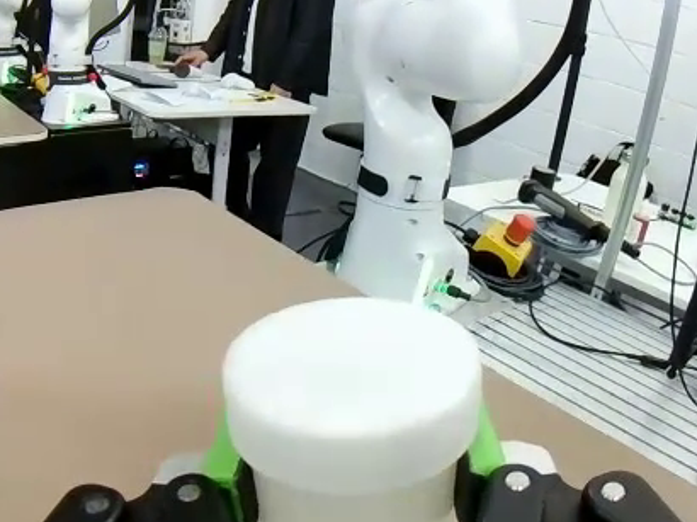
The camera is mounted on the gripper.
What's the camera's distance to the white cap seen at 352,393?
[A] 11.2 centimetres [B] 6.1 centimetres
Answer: [A] 11.2 centimetres
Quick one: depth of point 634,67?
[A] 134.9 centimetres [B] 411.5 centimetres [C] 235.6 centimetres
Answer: [C] 235.6 centimetres
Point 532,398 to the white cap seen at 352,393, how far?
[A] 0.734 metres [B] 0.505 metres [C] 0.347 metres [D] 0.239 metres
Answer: [C] 0.347 metres
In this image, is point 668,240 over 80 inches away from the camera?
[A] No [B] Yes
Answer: [A] No
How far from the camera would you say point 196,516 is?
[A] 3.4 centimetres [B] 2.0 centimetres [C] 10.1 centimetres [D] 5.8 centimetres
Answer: [C] 10.1 centimetres
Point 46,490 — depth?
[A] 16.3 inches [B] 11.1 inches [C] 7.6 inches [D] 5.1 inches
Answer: [B] 11.1 inches
